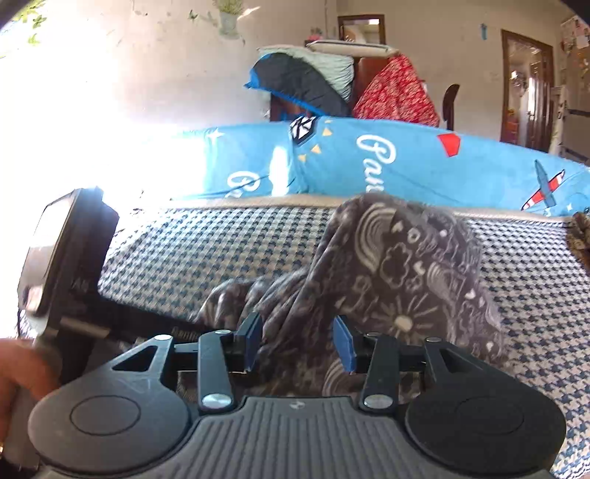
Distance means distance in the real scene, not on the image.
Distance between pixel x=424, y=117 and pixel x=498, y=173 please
Roughly 0.762 m.
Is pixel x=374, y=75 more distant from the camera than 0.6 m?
Yes.
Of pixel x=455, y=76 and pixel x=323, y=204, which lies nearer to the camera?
Pixel x=323, y=204.
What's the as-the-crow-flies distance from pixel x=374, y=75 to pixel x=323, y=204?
Roughly 1.019 m.
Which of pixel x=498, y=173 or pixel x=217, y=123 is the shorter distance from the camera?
Pixel x=498, y=173.
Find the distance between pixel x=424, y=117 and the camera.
Roughly 1.066 m.
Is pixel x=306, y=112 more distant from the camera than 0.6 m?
Yes.
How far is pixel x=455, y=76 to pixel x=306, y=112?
Roughly 2.884 m.
